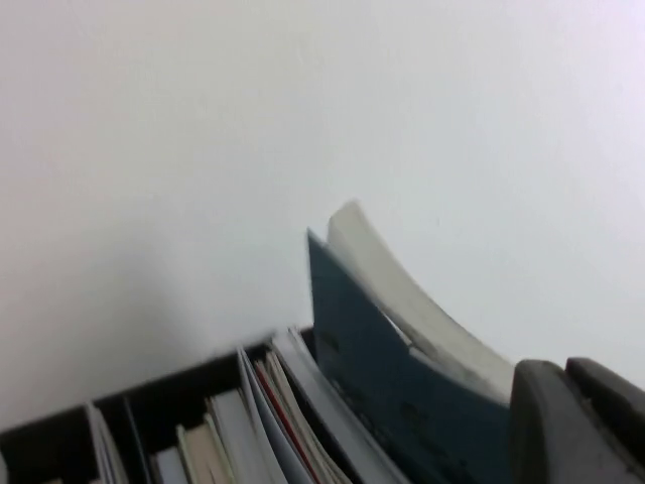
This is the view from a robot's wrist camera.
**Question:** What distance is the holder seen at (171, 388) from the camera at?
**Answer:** 43.2 centimetres from the camera.

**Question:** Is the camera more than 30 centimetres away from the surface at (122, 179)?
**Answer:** Yep

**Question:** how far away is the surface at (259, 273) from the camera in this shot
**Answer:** I'd say 48.2 centimetres.

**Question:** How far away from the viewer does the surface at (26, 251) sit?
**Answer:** Looks like 40.1 centimetres.

